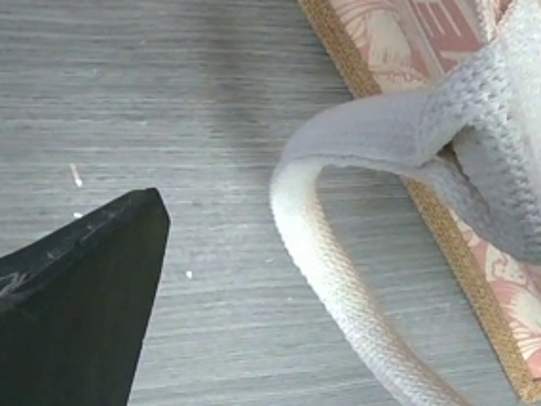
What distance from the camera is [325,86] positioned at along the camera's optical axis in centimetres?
34.0

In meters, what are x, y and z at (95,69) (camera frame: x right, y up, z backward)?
(-0.072, 0.056, -0.320)

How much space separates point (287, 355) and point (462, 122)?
0.933 ft

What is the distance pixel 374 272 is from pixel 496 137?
0.273 metres

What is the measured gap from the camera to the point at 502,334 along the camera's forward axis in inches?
15.34

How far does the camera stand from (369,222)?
36.4 centimetres

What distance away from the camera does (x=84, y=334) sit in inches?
4.63

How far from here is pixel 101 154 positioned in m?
0.330

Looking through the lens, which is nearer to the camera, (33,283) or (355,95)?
(33,283)

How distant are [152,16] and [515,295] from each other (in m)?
0.226

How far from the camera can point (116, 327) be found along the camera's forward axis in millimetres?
131

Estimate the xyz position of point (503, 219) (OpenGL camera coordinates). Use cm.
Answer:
(3.7, -0.3, -11.4)

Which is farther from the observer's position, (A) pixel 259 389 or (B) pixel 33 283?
(A) pixel 259 389

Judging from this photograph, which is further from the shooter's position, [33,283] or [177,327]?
[177,327]

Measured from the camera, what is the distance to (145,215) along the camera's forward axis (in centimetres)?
14.3

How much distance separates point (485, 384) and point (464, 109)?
332 millimetres

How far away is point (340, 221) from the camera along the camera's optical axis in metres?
0.361

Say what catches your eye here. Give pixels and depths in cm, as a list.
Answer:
- pale loop handle (410, 139): 12.0 cm
